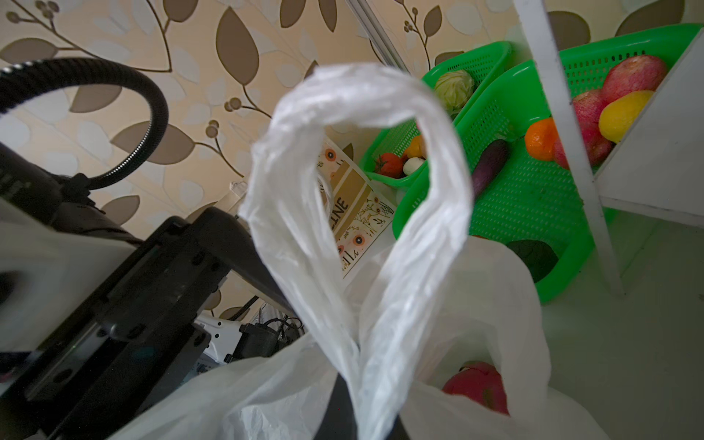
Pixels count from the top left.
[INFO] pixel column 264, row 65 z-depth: 64.7 centimetres
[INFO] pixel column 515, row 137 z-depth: 46.0 centimetres
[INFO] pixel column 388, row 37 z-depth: 73.8 centimetres
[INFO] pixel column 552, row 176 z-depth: 37.9 centimetres
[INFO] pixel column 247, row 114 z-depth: 65.4 centimetres
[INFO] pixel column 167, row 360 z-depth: 14.4 centimetres
